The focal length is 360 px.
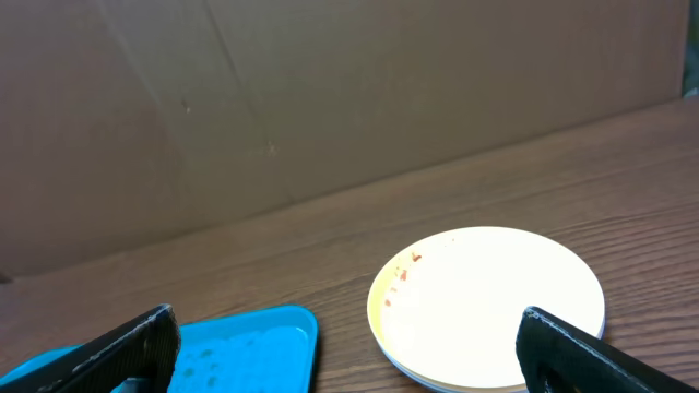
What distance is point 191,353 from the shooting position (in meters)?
0.379

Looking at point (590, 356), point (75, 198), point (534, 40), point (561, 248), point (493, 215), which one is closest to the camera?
point (590, 356)

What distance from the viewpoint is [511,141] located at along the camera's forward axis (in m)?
0.590

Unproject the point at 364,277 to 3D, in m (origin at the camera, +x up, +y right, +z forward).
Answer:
(-0.095, 0.021, 0.406)

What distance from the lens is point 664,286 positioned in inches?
10.94

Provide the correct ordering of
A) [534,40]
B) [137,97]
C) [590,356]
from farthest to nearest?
[137,97] → [534,40] → [590,356]

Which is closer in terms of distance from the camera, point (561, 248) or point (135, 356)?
point (135, 356)

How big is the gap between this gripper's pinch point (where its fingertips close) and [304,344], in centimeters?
27.2

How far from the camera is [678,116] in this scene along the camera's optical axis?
0.503m

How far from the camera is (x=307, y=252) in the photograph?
1.623 ft

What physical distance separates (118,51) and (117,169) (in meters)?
0.211

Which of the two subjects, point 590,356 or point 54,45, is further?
point 54,45

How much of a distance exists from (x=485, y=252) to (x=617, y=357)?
0.299 metres

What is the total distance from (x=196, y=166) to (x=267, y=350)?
1.296 ft

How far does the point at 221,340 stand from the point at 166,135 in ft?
1.240

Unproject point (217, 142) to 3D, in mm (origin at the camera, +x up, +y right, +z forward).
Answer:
(90, -219, 605)

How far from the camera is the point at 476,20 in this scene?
1.649 feet

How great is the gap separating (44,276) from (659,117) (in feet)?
3.819

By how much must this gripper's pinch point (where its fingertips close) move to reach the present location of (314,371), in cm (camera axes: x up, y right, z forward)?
(-12.2, -2.8, 21.8)

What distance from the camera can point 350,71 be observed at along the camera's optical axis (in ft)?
1.784

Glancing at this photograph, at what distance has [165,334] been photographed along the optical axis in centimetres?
8.9

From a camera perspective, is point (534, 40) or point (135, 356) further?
point (534, 40)

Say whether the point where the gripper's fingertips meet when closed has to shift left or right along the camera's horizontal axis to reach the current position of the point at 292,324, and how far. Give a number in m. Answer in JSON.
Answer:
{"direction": "left", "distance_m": 0.056}

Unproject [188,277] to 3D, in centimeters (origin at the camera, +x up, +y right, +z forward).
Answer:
(-12.6, -24.1, 53.8)

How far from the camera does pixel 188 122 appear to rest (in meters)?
0.589

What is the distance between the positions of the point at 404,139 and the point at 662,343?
420mm

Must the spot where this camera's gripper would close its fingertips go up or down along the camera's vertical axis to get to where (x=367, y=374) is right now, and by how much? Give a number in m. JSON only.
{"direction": "down", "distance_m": 0.114}
